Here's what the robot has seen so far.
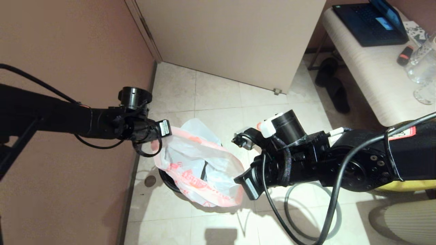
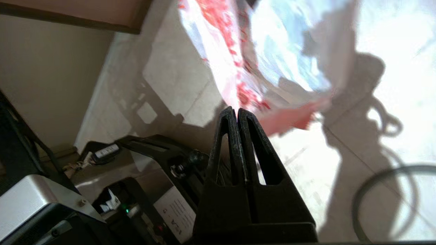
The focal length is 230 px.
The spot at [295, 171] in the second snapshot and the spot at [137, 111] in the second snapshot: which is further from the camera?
The spot at [137, 111] in the second snapshot, I'd say.
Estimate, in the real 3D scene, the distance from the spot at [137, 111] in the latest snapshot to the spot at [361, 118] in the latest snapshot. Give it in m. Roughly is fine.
I'd say 0.67 metres.
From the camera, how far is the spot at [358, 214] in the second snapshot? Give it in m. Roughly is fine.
Close to 0.51 metres.
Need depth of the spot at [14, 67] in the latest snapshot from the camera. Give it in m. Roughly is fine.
Approximately 0.60 metres.
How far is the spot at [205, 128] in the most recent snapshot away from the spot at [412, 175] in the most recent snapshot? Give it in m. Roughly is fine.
Around 0.49 metres.
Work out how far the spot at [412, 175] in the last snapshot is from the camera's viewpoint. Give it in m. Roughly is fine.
Estimated at 0.45 metres.
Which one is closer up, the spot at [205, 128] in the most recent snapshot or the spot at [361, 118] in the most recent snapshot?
The spot at [361, 118] in the most recent snapshot, it seems.
